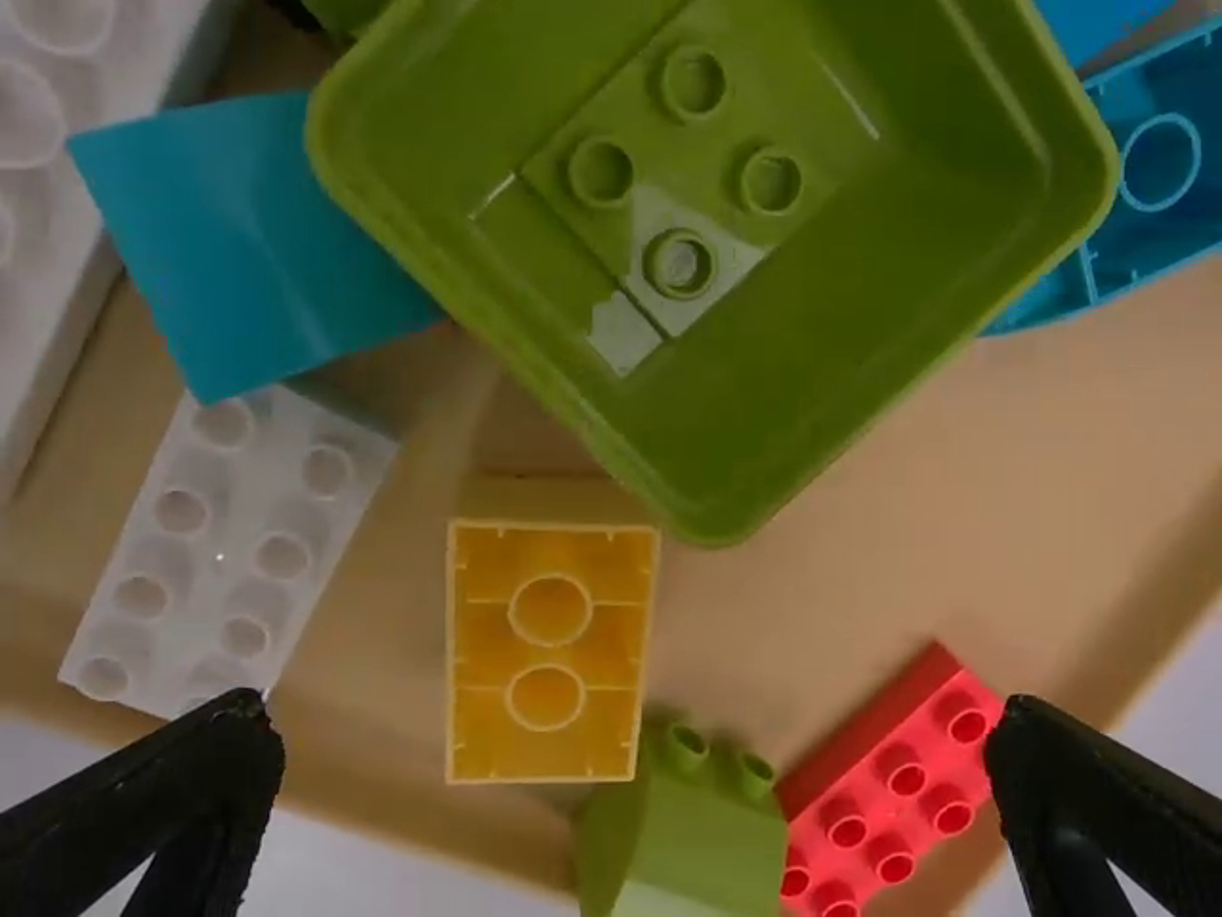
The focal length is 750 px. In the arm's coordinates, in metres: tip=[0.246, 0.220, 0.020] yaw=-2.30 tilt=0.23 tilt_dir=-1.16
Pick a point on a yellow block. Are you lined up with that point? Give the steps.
Yellow block: at (548, 652)
Spot straight below the gripper: (614, 635)
Gap right in the picture ≈ -0.011 m
Gap up in the picture ≈ -0.003 m
Picture right, in the arm's axes = (cos(yaw), sin(yaw)) = (cos(-2.30), sin(-2.30)) = (-0.666, -0.746)
Picture up, in the arm's axes = (-sin(yaw), cos(yaw)) = (0.746, -0.666)
Move = gap right * picture right + gap up * picture up = -0.011 * (-0.666, -0.746) + (-0.003) * (0.746, -0.666) = (0.005, 0.010) m
New position = tip + move = (0.246, 0.220) + (0.005, 0.010) = (0.251, 0.230) m
Distance to move = sqrt(0.005^2 + 0.010^2) = 0.011 m
Lined up (within 0.02 m)? 0.011 < 0.02, so yes
